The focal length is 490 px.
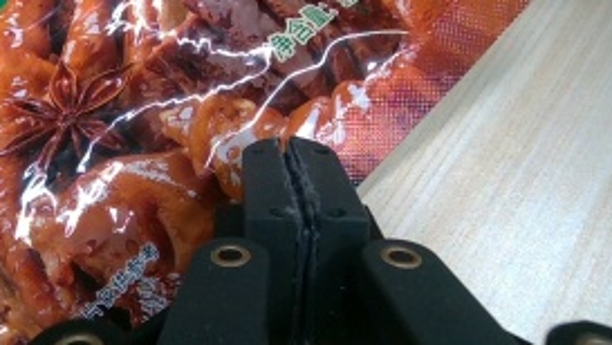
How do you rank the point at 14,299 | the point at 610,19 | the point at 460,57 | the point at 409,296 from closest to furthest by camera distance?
1. the point at 409,296
2. the point at 14,299
3. the point at 460,57
4. the point at 610,19

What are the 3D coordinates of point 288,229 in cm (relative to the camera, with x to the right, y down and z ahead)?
(-0.3, 0.8, 7.3)

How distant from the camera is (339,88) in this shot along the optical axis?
11.4 cm

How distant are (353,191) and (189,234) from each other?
0.041 metres

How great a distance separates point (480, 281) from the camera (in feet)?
0.387

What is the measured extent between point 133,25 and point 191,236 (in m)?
0.053

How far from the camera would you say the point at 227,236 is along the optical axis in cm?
7.8

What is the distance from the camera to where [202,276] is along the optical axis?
6.3 centimetres

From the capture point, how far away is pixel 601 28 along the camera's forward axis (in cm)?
15.3

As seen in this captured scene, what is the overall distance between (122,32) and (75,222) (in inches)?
1.85

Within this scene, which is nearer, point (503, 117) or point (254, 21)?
point (254, 21)

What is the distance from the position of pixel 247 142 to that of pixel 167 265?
0.032 m

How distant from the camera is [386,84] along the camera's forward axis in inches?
4.55

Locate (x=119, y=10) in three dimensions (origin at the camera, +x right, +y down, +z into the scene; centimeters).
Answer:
(-4.6, -4.0, 11.3)

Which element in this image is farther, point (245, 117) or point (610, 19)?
point (610, 19)

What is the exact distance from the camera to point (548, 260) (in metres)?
0.122

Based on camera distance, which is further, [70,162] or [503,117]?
[503,117]

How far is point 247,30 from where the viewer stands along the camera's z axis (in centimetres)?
11.3

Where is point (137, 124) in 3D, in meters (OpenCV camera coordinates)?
(-0.038, -0.011, 0.106)

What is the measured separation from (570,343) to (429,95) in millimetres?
71

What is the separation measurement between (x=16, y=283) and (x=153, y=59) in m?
0.057

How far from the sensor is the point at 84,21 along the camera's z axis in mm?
113

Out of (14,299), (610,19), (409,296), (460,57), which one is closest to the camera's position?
(409,296)
